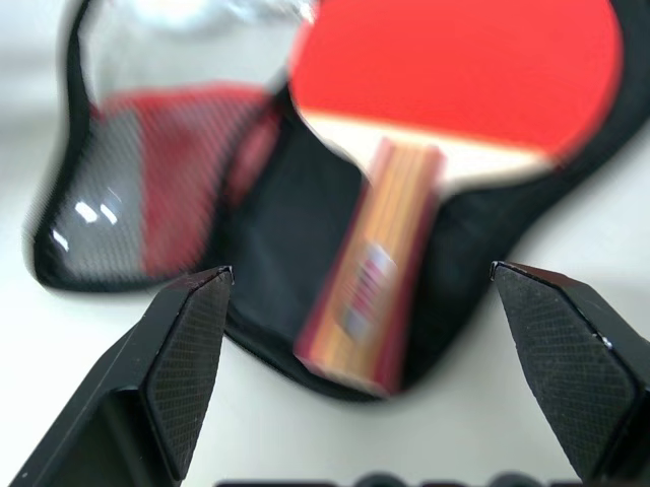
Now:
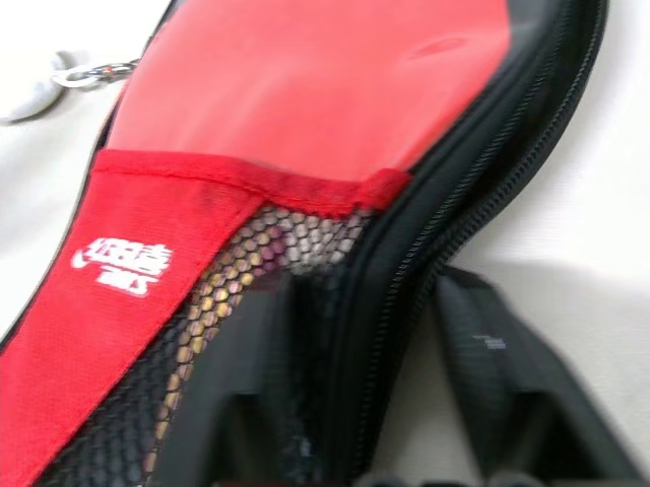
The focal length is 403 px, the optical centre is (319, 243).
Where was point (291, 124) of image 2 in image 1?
[452, 99]
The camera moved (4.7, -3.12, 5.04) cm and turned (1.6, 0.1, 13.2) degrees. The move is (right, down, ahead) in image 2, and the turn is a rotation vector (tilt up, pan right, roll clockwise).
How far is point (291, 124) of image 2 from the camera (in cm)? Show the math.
Match in image 1: (452, 99)
Lens distortion: small
With the camera's turn undone = (452, 99) rotated by (-1.6, -0.1, -13.2) degrees = (415, 85)
Shift in x = 415 - 291 = 124 px
Pixels from centre = 415 - 319 = 96 px
Depth = (focal length * move right - pixels from centre * move ahead) / shift = (403 * 4.7 - 96 * 5.04) / 124 = (1894.1 - 483.84) / 124 = 1410.26 / 124 = 11.4 cm
